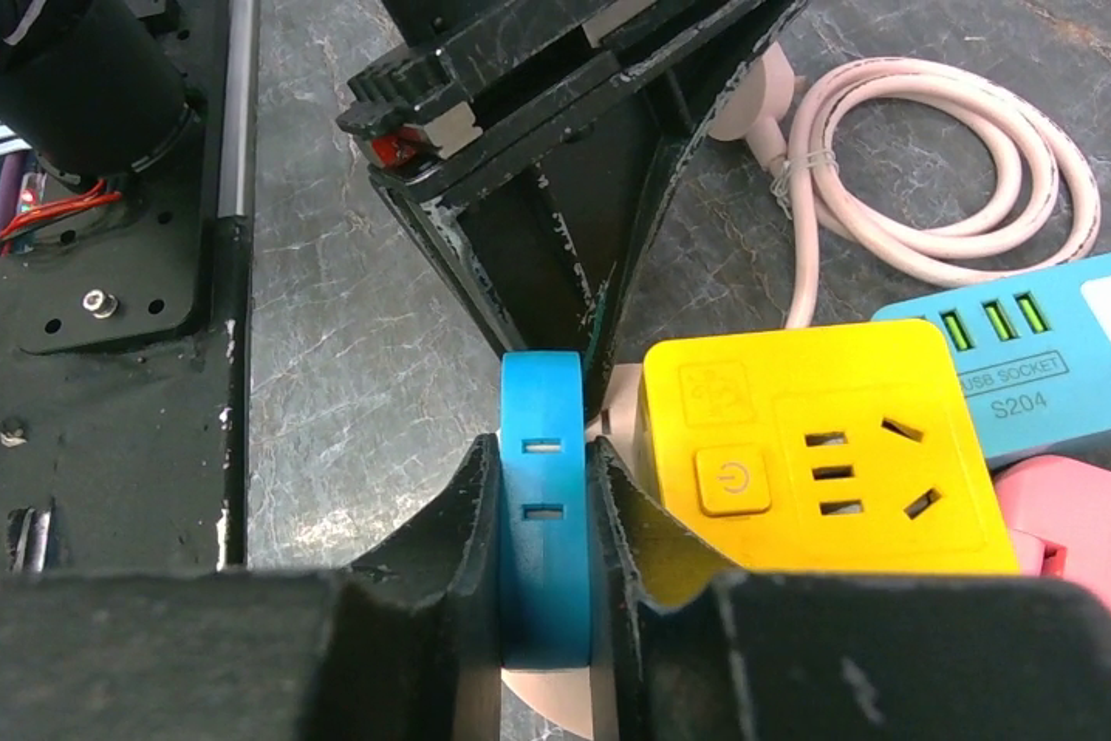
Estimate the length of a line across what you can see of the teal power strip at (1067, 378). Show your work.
True size ~ 5.1 cm
Opposite edges: (1043, 271), (1083, 445)
Apparent size = sqrt((1083 - 1043)**2 + (445 - 271)**2) = 179 px
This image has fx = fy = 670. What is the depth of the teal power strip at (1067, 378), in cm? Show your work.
Depth = focal length * true size / apparent size = 670 * 5.1 / 179 = 19.1 cm
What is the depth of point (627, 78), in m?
0.14
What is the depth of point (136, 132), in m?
0.25
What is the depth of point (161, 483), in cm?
22.7
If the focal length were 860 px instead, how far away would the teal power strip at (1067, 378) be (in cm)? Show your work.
Depth = focal length * true size / apparent size = 860 * 5.1 / 179 = 24.5 cm
